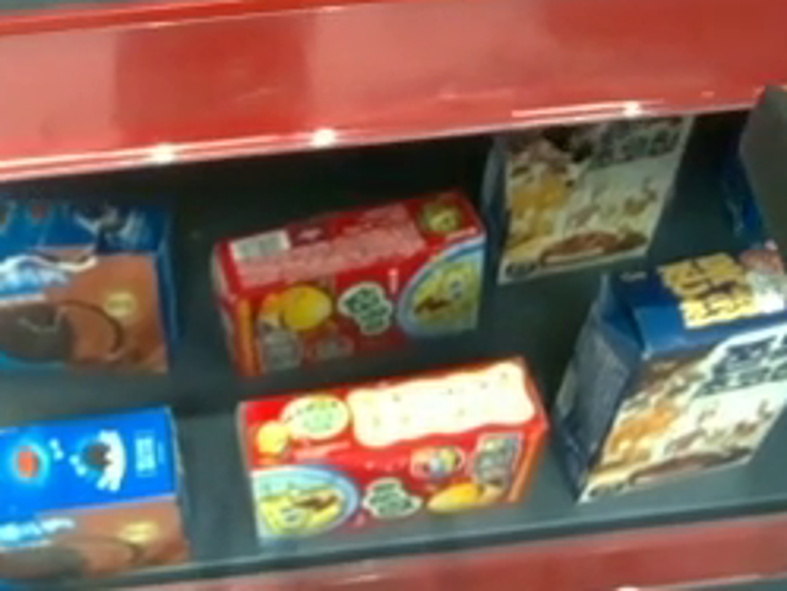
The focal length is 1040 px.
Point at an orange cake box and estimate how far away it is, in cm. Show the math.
Pixel: (390, 450)
Endpoints: (249, 473), (545, 425)
Span in the image = sqrt((545 - 249)**2 + (473 - 425)**2) = 300 px
Real span ~ 13.3 cm
Distance = focal length * real span / span in the image = 1040 * 13.3 / 300 = 46.1 cm
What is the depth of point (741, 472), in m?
0.515
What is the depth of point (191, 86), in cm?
22.4
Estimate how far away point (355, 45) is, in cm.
22.3
